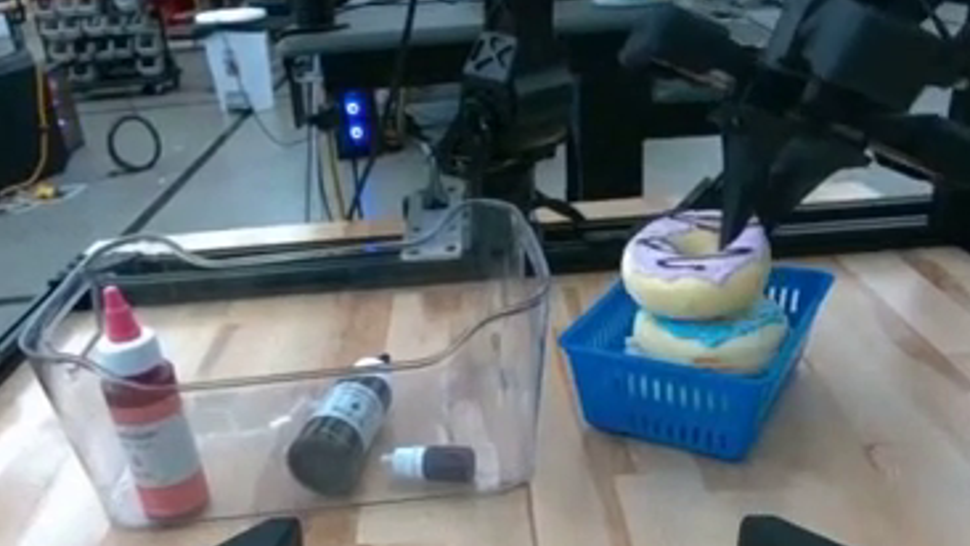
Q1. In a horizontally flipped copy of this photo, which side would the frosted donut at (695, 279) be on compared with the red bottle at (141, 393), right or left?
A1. Left.

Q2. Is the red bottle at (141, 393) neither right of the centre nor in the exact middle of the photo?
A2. Yes.

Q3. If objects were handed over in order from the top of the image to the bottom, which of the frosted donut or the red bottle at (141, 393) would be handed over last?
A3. The red bottle.

